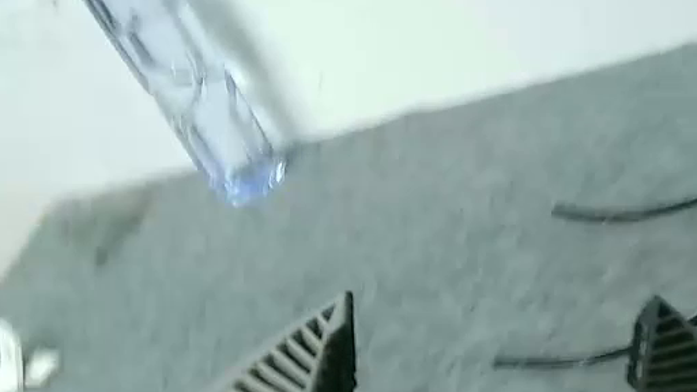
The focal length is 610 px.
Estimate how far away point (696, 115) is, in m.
0.429
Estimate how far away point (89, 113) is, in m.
0.566
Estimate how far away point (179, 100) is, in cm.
47.4
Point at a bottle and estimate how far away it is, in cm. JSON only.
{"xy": [198, 83], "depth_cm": 47.4}
